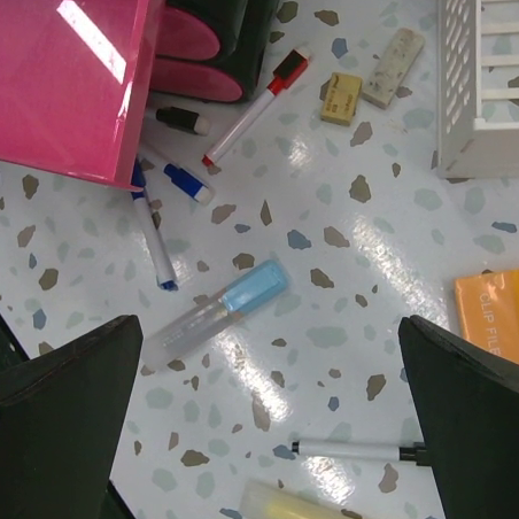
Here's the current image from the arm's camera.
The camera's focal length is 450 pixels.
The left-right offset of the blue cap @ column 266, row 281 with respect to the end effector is 2 mm to the left.
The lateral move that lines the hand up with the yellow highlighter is 2 mm to the left.
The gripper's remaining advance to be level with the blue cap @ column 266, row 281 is 111 mm.
